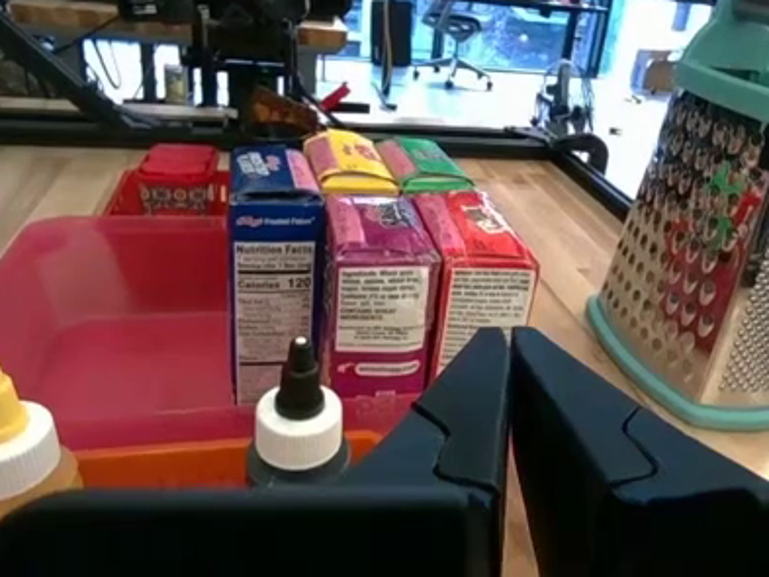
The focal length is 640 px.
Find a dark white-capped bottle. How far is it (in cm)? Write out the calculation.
Location: (300, 452)
Edges: (258, 412), (342, 408)
Apparent span = √((342 - 258)² + (412 - 408)²) = 84 px
Physical span ≈ 2.5 cm
Distance = focal length × physical span / apparent span = 640 × 2.5 / 84 = 19.0 cm
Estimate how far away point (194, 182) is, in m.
0.42
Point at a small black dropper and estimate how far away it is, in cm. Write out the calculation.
Location: (300, 399)
Edges: (299, 337), (299, 419)
Apparent span = 419 - 337 = 82 px
Physical span ≈ 2.5 cm
Distance = focal length × physical span / apparent span = 640 × 2.5 / 82 = 19.5 cm
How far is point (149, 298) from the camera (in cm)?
40.5
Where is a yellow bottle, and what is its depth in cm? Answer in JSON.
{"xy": [8, 464], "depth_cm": 16.2}
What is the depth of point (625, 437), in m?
0.07
